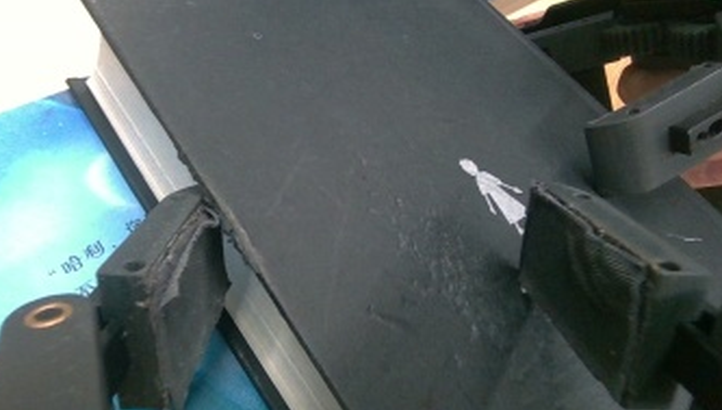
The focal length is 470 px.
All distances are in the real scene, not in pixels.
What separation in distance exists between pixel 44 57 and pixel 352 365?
0.181 meters

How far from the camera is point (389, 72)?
13.2cm

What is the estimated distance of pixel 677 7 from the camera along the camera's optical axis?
17.9 cm

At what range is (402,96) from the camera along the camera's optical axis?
0.126 metres

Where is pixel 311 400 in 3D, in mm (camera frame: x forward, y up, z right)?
(88, -36, -9)

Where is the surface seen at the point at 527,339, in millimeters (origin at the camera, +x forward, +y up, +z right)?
(92, -25, 31)

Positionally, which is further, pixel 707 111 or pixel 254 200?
pixel 707 111

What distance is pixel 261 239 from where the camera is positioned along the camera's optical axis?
3.18 inches

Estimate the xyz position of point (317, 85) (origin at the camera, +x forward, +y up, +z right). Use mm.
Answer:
(112, 29, -11)

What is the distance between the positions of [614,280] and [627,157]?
8.1 cm

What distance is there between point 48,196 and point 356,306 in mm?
85

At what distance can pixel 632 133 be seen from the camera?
13.5cm

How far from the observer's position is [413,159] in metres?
0.109

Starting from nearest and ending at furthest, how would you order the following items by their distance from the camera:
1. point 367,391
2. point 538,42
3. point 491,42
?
1. point 367,391
2. point 491,42
3. point 538,42

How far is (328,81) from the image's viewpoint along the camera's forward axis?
0.115m

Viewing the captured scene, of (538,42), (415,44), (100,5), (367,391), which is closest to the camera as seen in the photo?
(367,391)

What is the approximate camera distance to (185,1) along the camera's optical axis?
4.38 inches

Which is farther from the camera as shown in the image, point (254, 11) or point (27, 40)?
point (27, 40)

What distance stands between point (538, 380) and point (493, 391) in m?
0.011

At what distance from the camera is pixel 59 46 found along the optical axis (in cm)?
18.0

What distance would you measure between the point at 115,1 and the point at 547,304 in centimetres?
10.9

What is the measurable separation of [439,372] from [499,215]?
4.2 centimetres

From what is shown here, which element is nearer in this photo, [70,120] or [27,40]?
[70,120]
